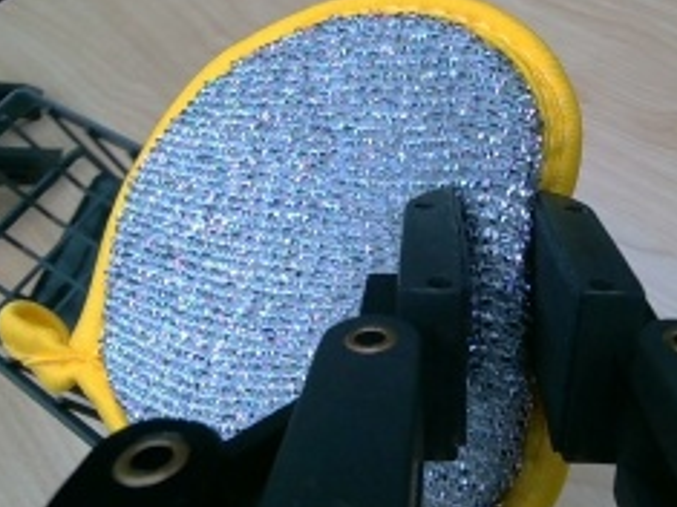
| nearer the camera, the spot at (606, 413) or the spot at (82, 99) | The spot at (606, 413) |
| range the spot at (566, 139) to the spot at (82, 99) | 0.412 meters |
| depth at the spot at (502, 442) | 0.087 meters |
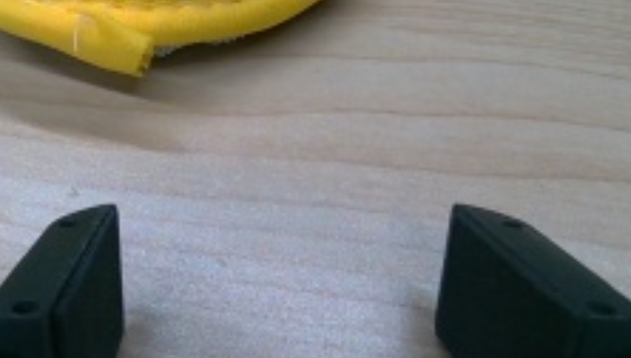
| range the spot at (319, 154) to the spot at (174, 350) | 0.050 meters |
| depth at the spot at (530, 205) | 0.126 meters |
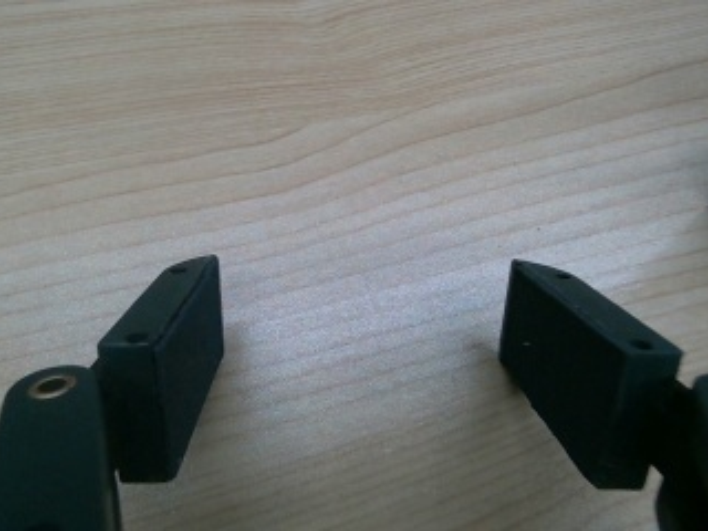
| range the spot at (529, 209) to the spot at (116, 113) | 0.123 meters |
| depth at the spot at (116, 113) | 0.140 meters |
